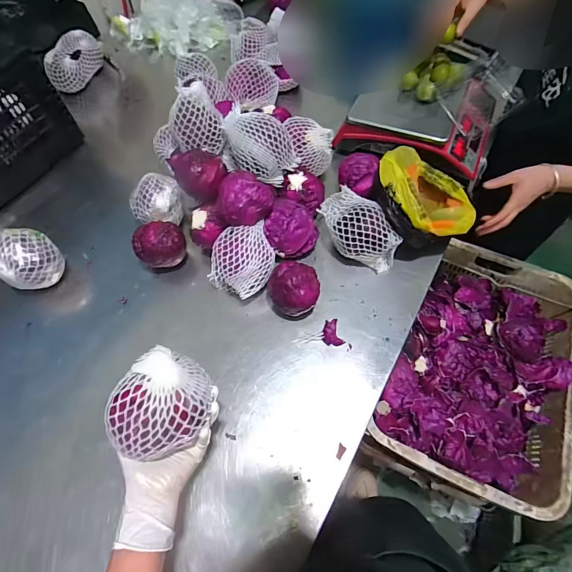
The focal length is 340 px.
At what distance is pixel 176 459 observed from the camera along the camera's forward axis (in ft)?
1.382

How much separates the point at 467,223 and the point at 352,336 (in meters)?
0.294

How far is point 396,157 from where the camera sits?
648 millimetres

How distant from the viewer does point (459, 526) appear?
1116 mm

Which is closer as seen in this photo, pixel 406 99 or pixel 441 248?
pixel 441 248

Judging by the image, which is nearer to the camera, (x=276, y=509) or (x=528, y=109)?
(x=276, y=509)

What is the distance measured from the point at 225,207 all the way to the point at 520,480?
0.900 meters

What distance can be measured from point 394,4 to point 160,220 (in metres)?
0.690

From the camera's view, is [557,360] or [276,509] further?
[557,360]

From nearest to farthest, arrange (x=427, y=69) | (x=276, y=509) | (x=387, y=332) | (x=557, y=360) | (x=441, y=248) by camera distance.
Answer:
(x=276, y=509)
(x=387, y=332)
(x=441, y=248)
(x=427, y=69)
(x=557, y=360)

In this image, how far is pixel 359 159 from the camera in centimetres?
70.8

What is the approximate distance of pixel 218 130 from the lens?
2.253 ft

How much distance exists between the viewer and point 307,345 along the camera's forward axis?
0.609 metres

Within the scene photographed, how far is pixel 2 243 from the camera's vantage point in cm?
59.8

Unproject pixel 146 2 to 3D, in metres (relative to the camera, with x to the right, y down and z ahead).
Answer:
(-0.407, -0.829, 1.003)

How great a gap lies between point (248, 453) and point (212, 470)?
2.29 inches

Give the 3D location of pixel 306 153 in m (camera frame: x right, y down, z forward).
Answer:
(0.042, -0.273, 0.706)

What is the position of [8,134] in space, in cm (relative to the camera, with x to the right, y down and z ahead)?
(-59.5, -32.5, 73.4)

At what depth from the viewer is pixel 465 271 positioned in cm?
102.6

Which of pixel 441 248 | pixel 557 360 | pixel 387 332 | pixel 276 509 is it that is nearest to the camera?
pixel 276 509

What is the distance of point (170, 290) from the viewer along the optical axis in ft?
2.235

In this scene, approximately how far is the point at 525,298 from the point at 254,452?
3.007ft

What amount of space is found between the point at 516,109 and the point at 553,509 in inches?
32.67
